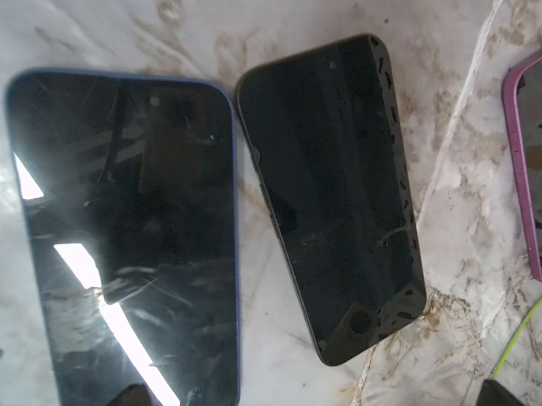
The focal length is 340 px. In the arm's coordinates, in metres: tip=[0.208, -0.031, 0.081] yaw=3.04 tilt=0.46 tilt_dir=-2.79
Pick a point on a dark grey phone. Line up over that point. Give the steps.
Dark grey phone: at (122, 145)
Going straight down, the gripper lands at: (251, 283)
Error right in the image ≈ -0.045 m
Error up in the image ≈ 0.064 m
Image right, in the arm's axes = (cos(yaw), sin(yaw)) = (cos(3.04), sin(3.04)) = (-0.995, 0.101)
Image up, in the arm's axes = (-sin(yaw), cos(yaw)) = (-0.101, -0.995)
Move = error right * image right + error up * image up = -0.045 * (-0.995, 0.101) + 0.064 * (-0.101, -0.995) = (0.038, -0.068) m
New position = tip + move = (0.208, -0.031) + (0.038, -0.068) = (0.246, -0.099) m
Distance to move = sqrt(0.038^2 + (-0.068)^2) = 0.078 m
Lined up to begin with (within 0.02 m)? 0.078 >= 0.02, so no
